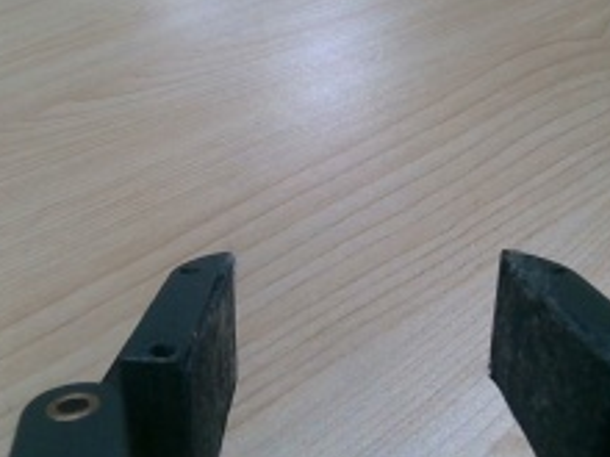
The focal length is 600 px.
I want the depth gap: how far behind the point at (400, 189) is the point at (450, 70)? (Unit: centimeters) 4.9 centimetres.
Please tell me the depth of the point at (469, 358) as seen from the camera. (Unit: centimeters) 18.0 centimetres.
What's the distance from my viewpoint to the point at (411, 333)? (Unit: centimeters) 18.7 centimetres.
Taking 59 centimetres as the threshold, is the point at (353, 20) beyond it from the camera? Answer yes or no. No.
From where this photo was taken, how far away is the point at (250, 78)? (Unit: centimeters) 28.0 centimetres.
What's the camera's distance to the point at (603, 90)? (Unit: centimeters) 26.4 centimetres.
How far is the point at (603, 90) away from the point at (400, 189)? (Unit: centimeters) 10.9 centimetres.
